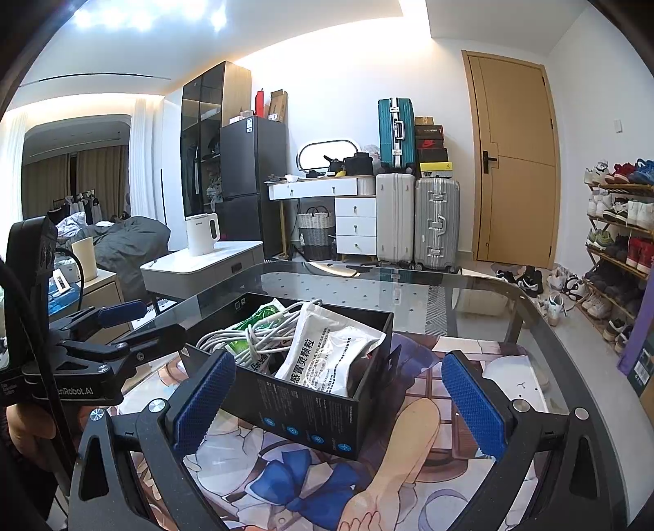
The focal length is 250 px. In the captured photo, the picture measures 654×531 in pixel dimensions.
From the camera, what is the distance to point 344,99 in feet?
6.623

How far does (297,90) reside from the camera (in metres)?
2.115

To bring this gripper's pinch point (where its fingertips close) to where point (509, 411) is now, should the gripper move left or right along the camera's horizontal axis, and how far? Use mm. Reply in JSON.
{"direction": "right", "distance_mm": 51}

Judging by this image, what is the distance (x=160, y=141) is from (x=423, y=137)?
10.840ft

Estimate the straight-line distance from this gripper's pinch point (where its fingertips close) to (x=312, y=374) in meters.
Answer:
0.065

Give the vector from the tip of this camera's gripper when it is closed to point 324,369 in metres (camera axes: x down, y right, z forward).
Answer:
(0.028, -0.012, 0.052)

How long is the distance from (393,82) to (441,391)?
8.591ft

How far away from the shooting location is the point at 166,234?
1.637m

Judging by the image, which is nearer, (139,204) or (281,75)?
(281,75)

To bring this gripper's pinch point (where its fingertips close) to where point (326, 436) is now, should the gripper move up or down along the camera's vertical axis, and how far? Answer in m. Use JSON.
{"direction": "down", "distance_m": 0.074}

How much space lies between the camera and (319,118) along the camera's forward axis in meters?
2.171

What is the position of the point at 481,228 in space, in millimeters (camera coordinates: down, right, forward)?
(-514, 1340, 2065)

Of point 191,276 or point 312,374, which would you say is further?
point 191,276

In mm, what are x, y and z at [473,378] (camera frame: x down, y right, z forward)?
(35, 49, 78)

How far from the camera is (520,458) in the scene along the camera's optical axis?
0.037 metres

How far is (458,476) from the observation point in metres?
0.132

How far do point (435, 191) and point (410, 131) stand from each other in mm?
526

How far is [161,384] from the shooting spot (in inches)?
8.87

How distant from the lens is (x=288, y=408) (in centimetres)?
16.0

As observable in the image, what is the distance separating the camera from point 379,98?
191.5 cm

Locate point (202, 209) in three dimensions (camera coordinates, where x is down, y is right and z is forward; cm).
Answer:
(-87.3, -161.8, 255.3)

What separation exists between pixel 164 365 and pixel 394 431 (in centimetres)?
28.6

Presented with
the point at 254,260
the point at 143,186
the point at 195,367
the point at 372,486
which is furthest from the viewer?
the point at 143,186

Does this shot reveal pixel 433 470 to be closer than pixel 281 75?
Yes

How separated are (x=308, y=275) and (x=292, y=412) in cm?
48.6

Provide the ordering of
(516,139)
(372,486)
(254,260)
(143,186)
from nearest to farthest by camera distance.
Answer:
(372,486), (254,260), (516,139), (143,186)

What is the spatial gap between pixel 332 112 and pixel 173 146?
207.9cm
